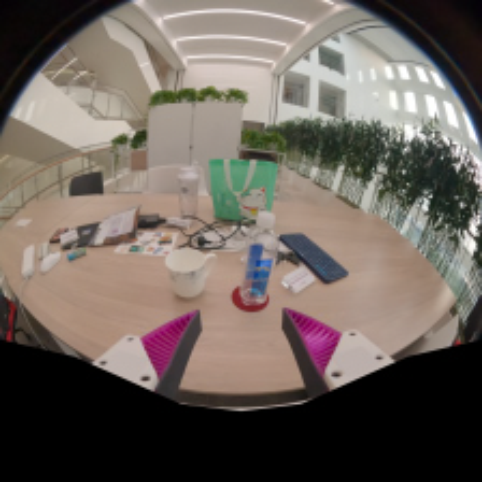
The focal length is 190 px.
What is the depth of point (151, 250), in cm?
55.6
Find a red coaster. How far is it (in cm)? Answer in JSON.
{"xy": [235, 298], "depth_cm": 42.9}
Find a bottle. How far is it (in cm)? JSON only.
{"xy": [188, 177], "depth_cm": 68.3}
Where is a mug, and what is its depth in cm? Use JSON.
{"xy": [192, 278], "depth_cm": 37.1}
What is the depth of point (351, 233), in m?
0.845
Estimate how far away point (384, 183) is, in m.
2.009
